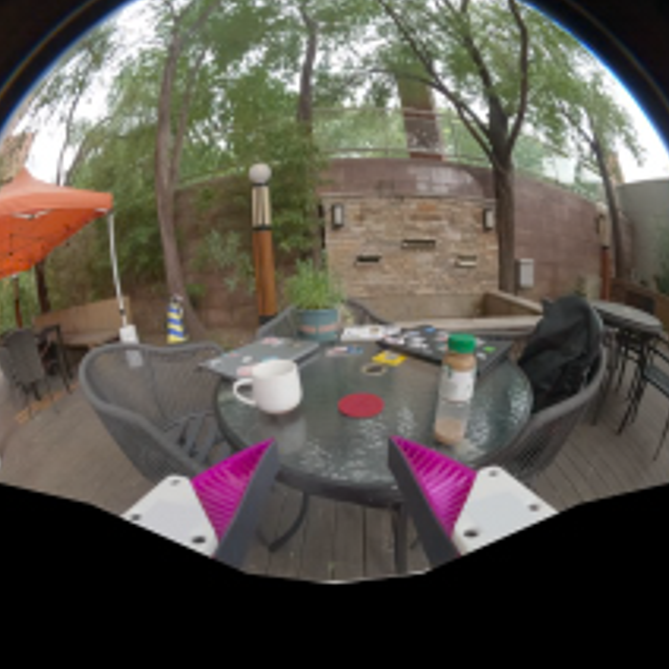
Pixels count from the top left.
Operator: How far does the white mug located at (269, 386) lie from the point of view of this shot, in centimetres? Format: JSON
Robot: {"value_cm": 46.8}
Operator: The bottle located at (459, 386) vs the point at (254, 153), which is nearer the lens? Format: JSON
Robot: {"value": "bottle located at (459, 386)"}
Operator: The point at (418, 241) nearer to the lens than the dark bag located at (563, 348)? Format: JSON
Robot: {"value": false}
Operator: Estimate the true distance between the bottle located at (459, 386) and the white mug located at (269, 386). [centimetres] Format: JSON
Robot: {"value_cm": 30.9}
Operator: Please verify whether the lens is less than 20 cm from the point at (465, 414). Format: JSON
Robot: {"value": false}
